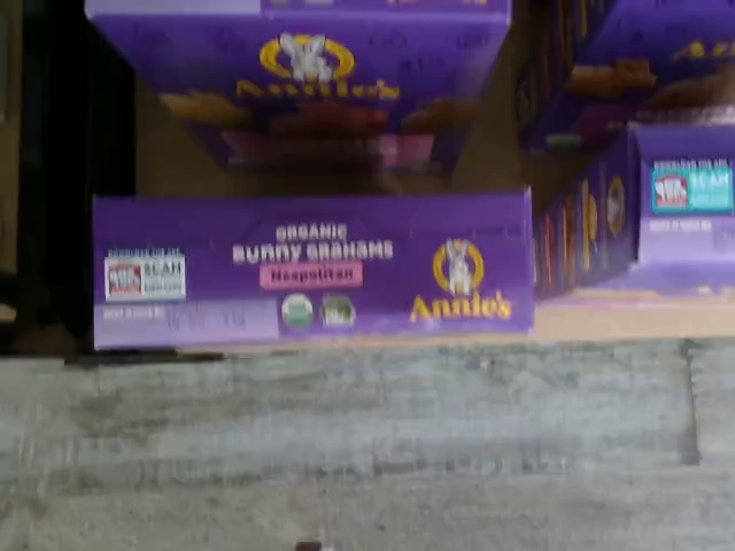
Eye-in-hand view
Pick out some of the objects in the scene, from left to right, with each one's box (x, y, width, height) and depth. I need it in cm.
- purple cracker box: [86, 0, 425, 170], 27.1 cm
- purple cracker box: [94, 192, 440, 157], 21.4 cm
- purple cracker box: [517, 0, 218, 152], 30.1 cm
- purple cracker box: [534, 124, 201, 180], 21.4 cm

